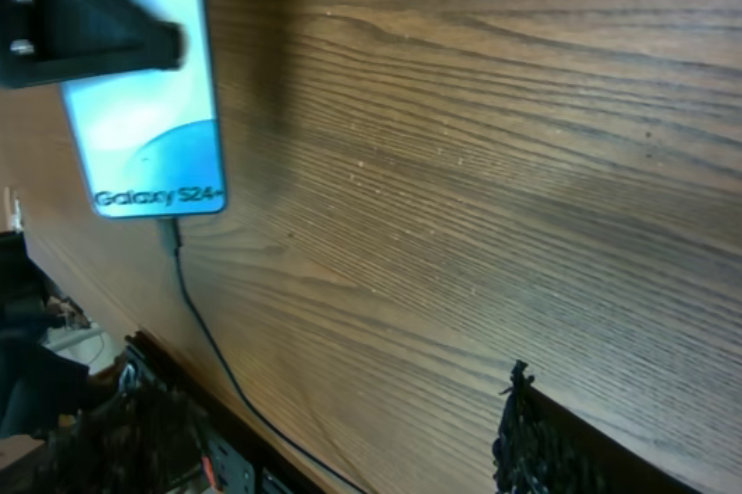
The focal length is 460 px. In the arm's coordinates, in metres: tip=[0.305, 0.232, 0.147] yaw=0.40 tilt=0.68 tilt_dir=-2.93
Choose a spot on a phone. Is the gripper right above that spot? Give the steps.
Phone: at (142, 112)
Where the gripper would land: (553, 234)
Offset right in the picture ≈ -0.184 m
Offset up in the picture ≈ 0.052 m
Picture right, in the arm's axes = (cos(yaw), sin(yaw)) = (cos(0.40), sin(0.40)) = (0.921, 0.389)
Picture up, in the arm's axes = (-sin(yaw), cos(yaw)) = (-0.389, 0.921)
Move = offset right × picture right + offset up × picture up = -0.184 × (0.921, 0.389) + 0.052 × (-0.389, 0.921) = (-0.190, -0.024) m
Target = tip + move = (0.305, 0.232) + (-0.190, -0.024) = (0.115, 0.208) m
Length of the move = √((-0.190)² + (-0.024)²) = 0.192 m
Lined up (within 0.02 m)? 0.192 ≥ 0.02, so no
